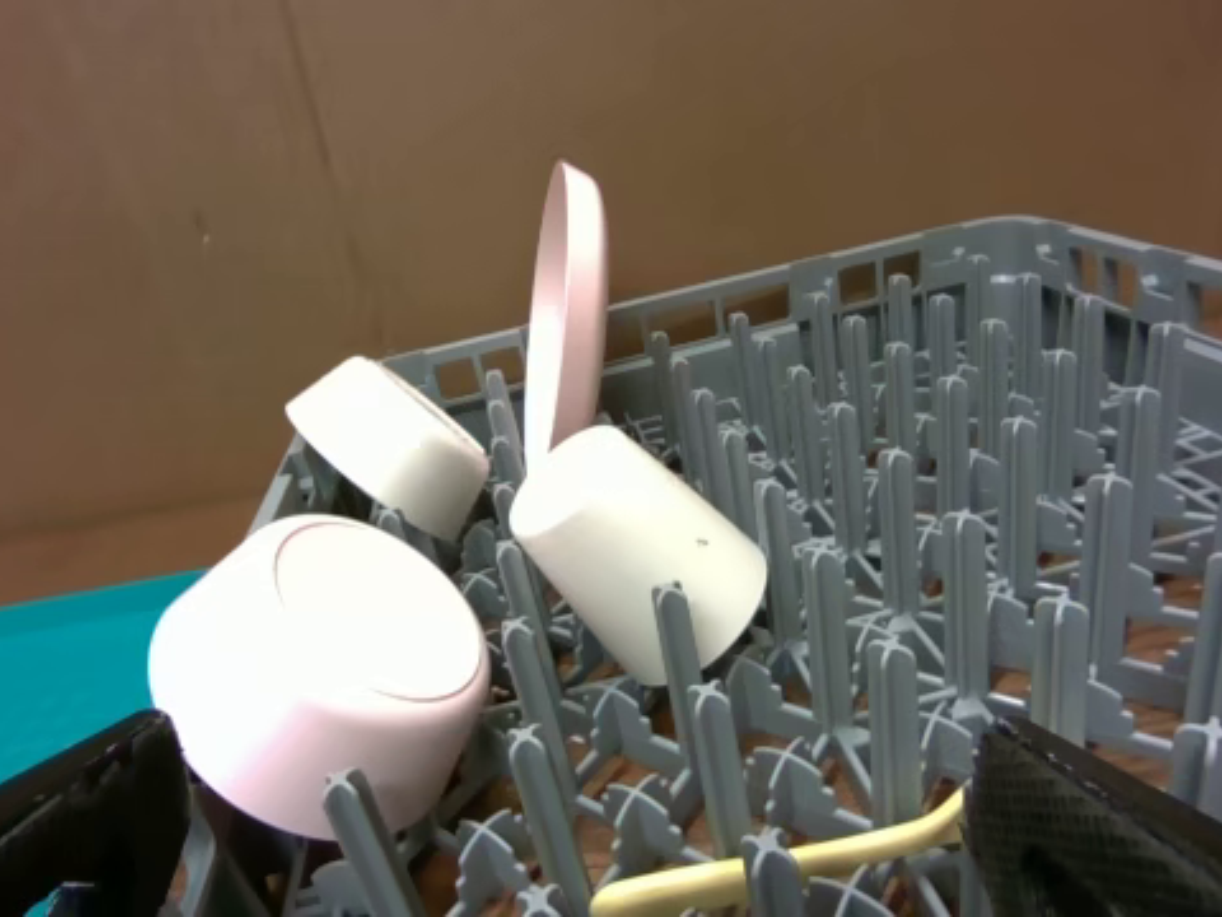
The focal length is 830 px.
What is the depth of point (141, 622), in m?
0.505
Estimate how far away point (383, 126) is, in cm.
53.7
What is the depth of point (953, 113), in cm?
53.6
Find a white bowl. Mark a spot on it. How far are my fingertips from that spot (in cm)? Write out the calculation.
Where the fingertips would meet: pixel (574, 758), depth: about 9.5 cm
White bowl: pixel (319, 648), depth: about 25.1 cm
Ahead = object depth - fingertip depth = 25.1 - 9.5 = 15.6 cm
Right of the fingertips: about -7.8 cm
Down from the fingertips: about 2.4 cm
Distance = sqrt(ahead^2 + right^2 + down^2) = sqrt(15.6^2 + (-7.8)^2 + 2.4^2) = 17.6 cm
